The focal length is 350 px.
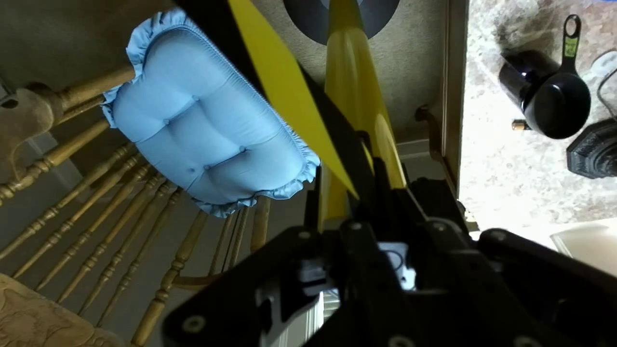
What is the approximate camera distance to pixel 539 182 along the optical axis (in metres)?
0.737

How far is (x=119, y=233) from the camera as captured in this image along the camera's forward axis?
84.6 cm

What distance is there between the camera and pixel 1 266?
67.4 centimetres

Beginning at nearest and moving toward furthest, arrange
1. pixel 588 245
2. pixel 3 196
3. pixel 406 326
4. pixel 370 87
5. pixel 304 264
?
pixel 406 326, pixel 304 264, pixel 370 87, pixel 3 196, pixel 588 245

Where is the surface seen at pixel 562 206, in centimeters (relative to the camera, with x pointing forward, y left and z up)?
(77.5, -55.0, -7.0)

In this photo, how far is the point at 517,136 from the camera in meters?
0.672

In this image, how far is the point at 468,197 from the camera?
2.526 ft

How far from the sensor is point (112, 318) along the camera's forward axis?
0.779 metres

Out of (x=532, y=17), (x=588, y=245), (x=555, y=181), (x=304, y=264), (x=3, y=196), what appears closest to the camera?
(x=304, y=264)

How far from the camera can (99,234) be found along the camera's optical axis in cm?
81.5

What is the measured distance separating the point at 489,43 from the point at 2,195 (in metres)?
0.913

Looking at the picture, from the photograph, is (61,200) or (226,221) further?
(226,221)

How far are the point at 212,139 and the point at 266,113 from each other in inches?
6.00

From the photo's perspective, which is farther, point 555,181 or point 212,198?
point 212,198

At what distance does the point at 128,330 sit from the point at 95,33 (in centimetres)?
92.3

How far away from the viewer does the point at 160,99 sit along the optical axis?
77.1 cm

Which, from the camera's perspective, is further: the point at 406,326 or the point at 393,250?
the point at 393,250

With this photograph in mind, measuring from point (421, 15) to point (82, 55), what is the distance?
110.5cm

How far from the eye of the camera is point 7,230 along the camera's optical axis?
2.370 feet

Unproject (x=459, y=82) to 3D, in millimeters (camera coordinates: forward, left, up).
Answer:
(653, -273, 171)

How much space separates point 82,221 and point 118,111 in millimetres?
262

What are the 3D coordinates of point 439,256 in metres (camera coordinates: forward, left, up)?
(0.104, -0.038, -0.024)

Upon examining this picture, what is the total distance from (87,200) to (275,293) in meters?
0.846
